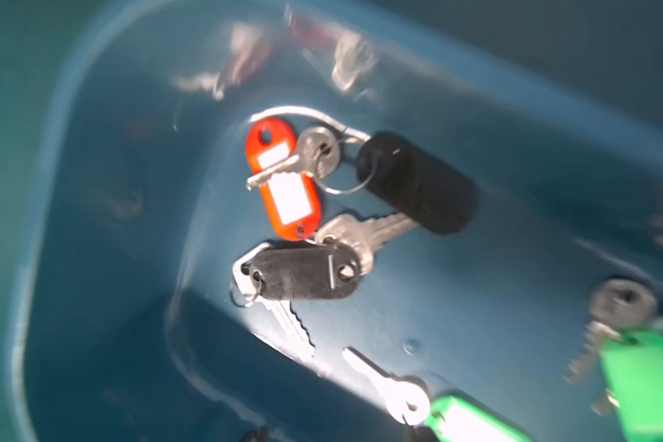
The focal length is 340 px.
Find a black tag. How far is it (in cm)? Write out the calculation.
Location: (415, 182)
Opposite edges: (360, 149), (471, 218)
Size in pixels = √((471 − 360)² + (218 − 149)²) = 131 px
Actual size ≈ 5.0 cm
Distance from the camera = focal length × actual size ÷ size in pixels = 340 × 5.0 ÷ 131 = 13.0 cm
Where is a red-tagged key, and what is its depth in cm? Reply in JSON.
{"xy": [291, 199], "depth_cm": 14.0}
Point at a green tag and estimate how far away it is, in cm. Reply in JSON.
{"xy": [644, 367], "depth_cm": 12.2}
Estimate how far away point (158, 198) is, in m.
0.13
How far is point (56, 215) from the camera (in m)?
0.10
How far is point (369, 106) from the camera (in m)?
0.13
